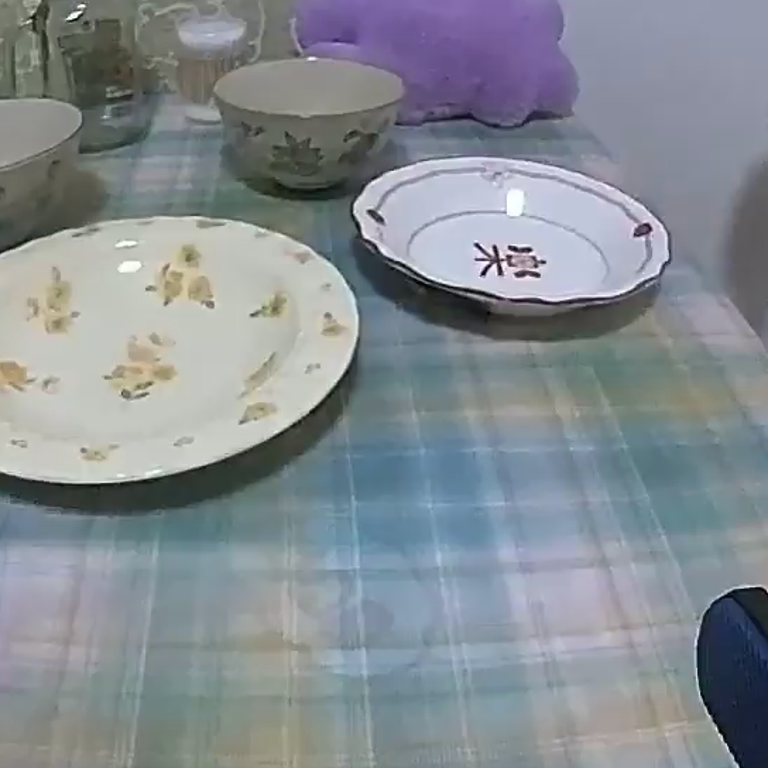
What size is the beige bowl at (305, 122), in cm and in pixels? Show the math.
Physical size ≈ 9.9 cm
Edges: (228, 124), (391, 124)
Apparent size = 391 - 228 = 163 px
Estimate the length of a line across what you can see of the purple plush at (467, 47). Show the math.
Physical size ≈ 21.2 cm
Edges: (300, 43), (563, 50)
Apparent size = √((563 - 300)² + (50 - 43)²) = 263 px
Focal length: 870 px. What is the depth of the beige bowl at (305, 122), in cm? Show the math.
Distance from the camera = focal length × physical size / apparent size = 870 × 9.9 / 163 = 52.8 cm
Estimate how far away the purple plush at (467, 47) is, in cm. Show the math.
Distance from the camera = focal length × physical size / apparent size = 870 × 21.2 / 263 = 70.1 cm
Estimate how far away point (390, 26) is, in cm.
64.7
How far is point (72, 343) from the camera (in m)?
0.41
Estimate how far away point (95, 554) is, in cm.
30.7
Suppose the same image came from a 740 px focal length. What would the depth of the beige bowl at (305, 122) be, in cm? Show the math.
Distance from the camera = focal length × physical size / apparent size = 740 × 9.9 / 163 = 44.9 cm
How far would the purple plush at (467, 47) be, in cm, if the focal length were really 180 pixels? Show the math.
Distance from the camera = focal length × physical size / apparent size = 180 × 21.2 / 263 = 14.5 cm
